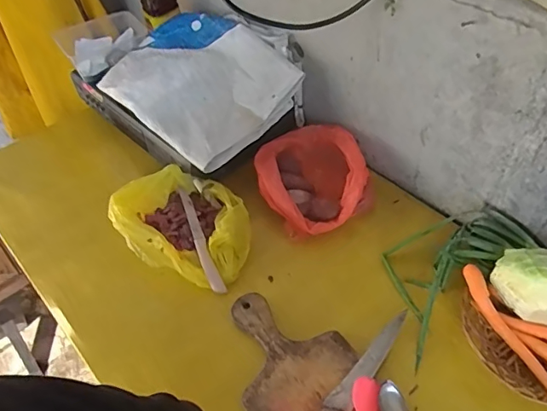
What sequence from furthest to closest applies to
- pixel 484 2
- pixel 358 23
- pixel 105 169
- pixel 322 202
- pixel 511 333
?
pixel 105 169 > pixel 322 202 > pixel 358 23 > pixel 511 333 > pixel 484 2

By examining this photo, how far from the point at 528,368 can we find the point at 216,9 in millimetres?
885

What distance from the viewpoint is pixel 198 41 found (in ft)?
3.283

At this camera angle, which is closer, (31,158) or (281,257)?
(281,257)

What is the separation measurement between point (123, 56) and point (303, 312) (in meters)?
0.651

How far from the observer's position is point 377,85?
0.844m

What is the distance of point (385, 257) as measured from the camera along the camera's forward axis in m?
0.825

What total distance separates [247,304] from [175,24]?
2.029ft

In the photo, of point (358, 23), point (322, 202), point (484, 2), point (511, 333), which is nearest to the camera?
point (484, 2)

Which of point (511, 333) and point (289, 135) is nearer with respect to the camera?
point (511, 333)

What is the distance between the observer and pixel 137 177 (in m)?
0.901

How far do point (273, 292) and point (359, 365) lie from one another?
0.629ft

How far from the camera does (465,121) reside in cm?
72.8

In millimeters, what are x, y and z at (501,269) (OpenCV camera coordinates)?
(324, 90, 688)

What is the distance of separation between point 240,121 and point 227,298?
0.324m

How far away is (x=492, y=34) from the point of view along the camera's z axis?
0.626 m

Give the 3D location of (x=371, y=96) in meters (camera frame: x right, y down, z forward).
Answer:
(0.176, -0.196, 0.877)

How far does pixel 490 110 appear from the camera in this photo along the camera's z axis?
26.93 inches

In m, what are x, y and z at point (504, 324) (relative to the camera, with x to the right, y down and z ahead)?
(0.332, 0.171, 0.694)

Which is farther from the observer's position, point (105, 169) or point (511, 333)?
point (105, 169)

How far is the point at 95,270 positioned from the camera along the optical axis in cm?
84.4

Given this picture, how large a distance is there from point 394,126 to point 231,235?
1.152ft

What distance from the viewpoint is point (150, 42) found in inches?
39.99
